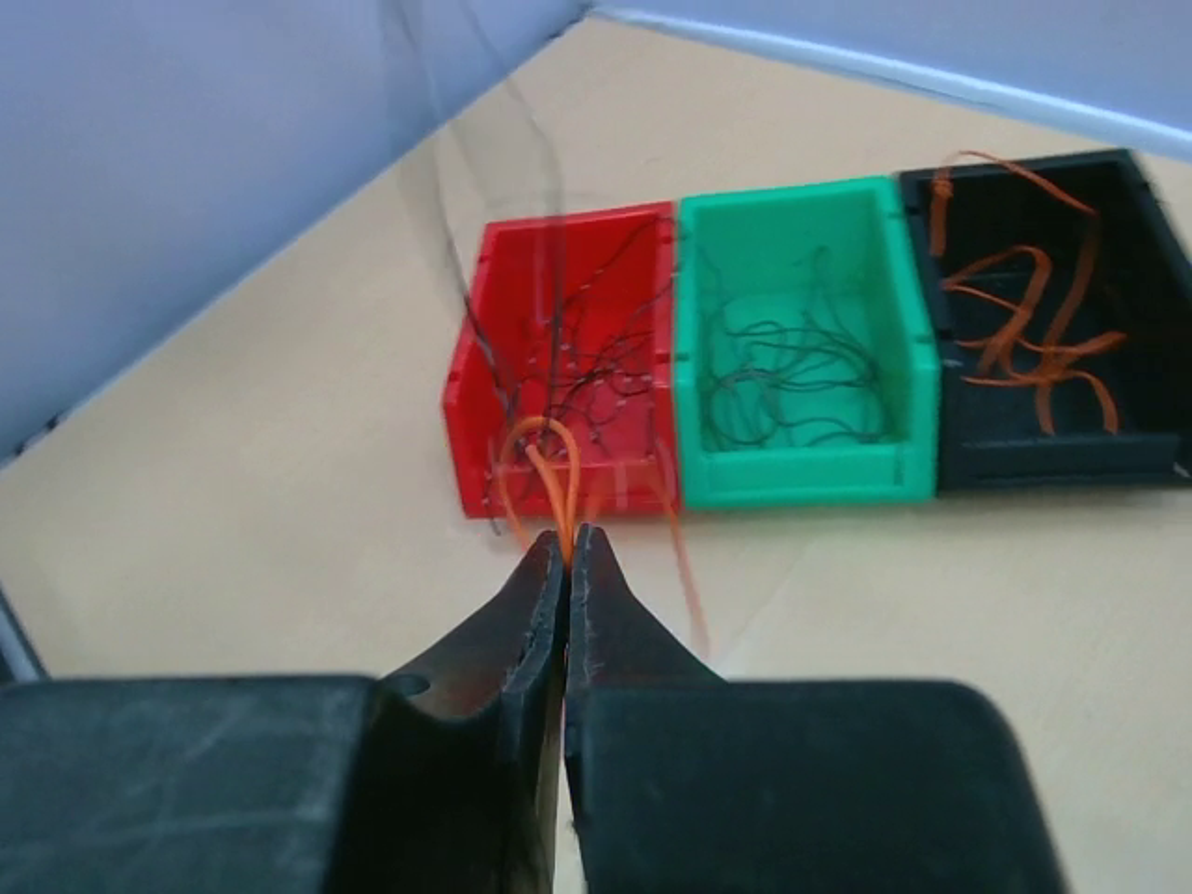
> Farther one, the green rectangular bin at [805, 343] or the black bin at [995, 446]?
green rectangular bin
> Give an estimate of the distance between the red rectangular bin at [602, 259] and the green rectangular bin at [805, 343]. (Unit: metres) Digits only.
0.135
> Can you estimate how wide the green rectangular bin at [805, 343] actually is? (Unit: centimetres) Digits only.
11.9
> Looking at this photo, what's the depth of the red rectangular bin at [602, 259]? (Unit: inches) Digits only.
18.1
